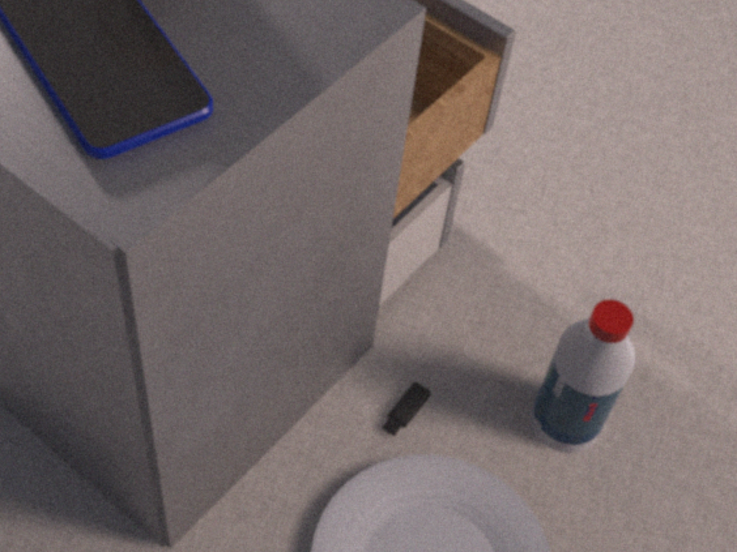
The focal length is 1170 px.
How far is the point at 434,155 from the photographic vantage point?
91.2 cm

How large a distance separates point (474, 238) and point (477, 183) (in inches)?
2.63

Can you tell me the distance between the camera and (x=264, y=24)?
67.8 centimetres

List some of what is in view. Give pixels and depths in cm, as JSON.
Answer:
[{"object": "plug", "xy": [407, 409], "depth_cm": 96.4}, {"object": "bottle", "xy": [584, 379], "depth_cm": 87.2}, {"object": "phone", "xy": [98, 51], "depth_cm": 64.3}]

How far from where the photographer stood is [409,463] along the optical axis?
930mm

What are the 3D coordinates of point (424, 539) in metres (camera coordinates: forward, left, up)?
(0.905, -0.043, -0.204)

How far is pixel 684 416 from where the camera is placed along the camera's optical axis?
99.2 cm

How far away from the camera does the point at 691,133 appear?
1.184m

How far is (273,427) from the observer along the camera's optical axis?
3.012 ft

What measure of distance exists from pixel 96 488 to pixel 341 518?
0.195 metres

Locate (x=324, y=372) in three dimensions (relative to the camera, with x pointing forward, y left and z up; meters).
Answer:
(0.942, 0.035, -0.078)

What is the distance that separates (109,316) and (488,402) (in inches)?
16.97

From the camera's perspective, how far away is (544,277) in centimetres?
106.5

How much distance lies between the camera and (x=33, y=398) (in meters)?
0.863
